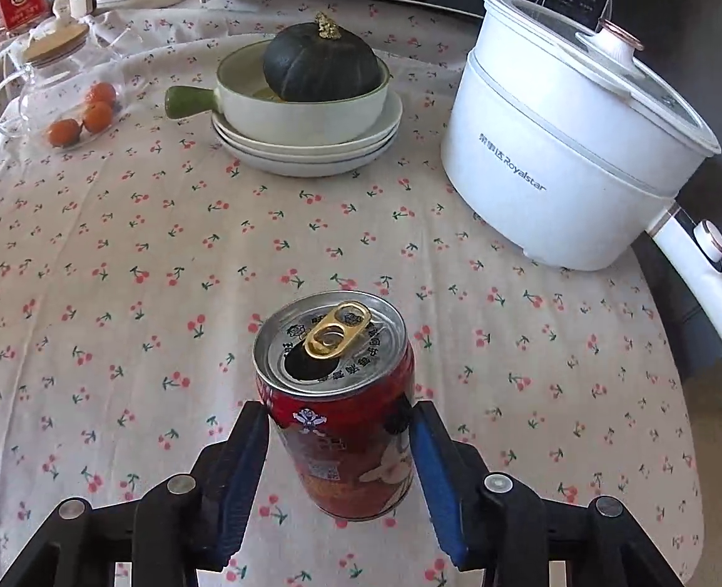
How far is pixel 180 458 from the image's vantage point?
0.192 m

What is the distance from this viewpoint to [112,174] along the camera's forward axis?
0.996 feet

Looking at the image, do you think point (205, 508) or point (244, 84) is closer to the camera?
point (205, 508)

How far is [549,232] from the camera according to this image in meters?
0.280

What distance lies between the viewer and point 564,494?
0.205 metres

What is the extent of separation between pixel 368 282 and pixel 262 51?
25.4 centimetres

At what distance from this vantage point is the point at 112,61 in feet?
1.167

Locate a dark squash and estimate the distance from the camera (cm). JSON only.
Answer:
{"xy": [319, 60], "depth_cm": 26.3}

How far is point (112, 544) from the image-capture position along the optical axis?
0.056 m

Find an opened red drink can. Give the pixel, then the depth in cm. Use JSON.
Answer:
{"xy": [338, 392], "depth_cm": 10.4}

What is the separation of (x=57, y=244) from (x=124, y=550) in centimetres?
30.7

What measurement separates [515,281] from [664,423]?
0.191m

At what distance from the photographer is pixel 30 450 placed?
0.558ft

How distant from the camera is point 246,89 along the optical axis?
30.3 cm

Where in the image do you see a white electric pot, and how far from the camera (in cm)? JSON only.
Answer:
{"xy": [563, 148], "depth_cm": 22.3}

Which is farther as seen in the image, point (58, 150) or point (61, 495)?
point (58, 150)

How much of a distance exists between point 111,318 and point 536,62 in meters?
0.340

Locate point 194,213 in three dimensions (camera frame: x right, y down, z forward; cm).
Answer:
(-13.6, -6.7, 29.1)

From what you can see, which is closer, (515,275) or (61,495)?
(61,495)

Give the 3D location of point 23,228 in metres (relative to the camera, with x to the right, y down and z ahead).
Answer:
(-0.320, -0.069, 0.259)
